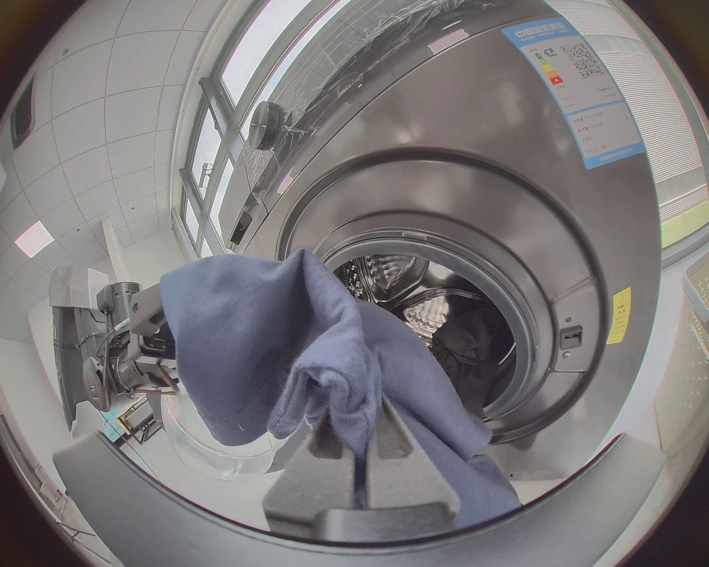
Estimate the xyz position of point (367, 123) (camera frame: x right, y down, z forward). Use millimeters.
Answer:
(10, -128, 125)

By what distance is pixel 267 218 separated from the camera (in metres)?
0.25

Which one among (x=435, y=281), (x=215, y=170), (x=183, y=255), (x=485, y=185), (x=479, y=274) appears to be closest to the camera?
(x=485, y=185)

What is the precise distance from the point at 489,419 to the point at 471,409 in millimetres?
36

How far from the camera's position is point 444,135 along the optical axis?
10.5 cm

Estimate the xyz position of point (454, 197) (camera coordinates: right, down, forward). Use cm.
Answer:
(7.6, -6.6, 12.9)

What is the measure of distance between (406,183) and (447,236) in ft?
0.18

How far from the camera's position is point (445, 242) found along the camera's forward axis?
0.484 ft

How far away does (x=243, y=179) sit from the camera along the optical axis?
9.43 inches

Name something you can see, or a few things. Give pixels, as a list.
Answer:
- garment (258, 332)

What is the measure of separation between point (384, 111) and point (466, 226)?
0.361 feet

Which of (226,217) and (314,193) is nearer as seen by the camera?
(314,193)

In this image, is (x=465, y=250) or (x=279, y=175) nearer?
(x=465, y=250)

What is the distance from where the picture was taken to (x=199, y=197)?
2094 mm

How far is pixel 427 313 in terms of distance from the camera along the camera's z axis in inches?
20.67

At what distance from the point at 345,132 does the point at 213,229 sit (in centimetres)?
294.1

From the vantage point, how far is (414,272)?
48.5 centimetres

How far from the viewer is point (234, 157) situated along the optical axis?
1214 mm
